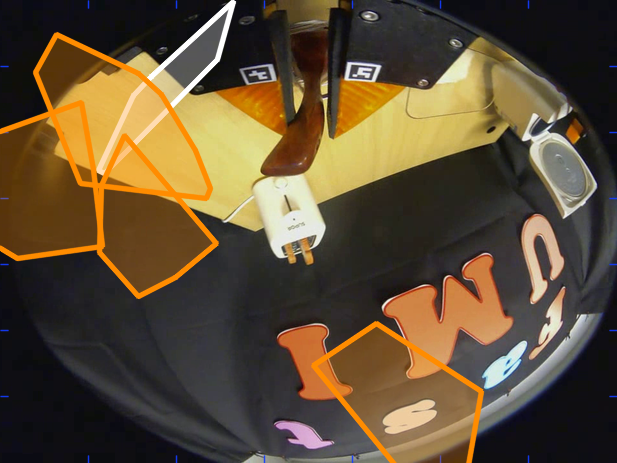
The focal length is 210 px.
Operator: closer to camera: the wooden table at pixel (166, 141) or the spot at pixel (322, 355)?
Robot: the wooden table at pixel (166, 141)
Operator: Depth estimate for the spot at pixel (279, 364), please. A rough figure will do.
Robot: 48 cm
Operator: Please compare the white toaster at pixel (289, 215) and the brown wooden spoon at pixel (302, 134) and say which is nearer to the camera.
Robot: the brown wooden spoon
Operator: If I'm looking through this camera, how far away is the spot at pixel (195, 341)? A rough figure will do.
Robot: 46 cm
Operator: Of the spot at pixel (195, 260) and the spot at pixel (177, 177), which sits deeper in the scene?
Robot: the spot at pixel (195, 260)
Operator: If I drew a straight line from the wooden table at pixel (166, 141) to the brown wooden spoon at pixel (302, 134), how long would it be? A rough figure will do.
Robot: 27 cm
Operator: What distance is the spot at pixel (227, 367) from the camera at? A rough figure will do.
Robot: 46 cm
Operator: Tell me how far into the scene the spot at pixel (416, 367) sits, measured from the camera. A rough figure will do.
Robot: 37 cm
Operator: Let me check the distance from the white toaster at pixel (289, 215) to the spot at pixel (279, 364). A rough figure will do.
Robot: 48 cm
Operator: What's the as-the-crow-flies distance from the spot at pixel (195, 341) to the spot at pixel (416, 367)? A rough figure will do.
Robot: 62 cm
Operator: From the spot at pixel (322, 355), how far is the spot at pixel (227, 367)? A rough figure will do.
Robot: 30 cm
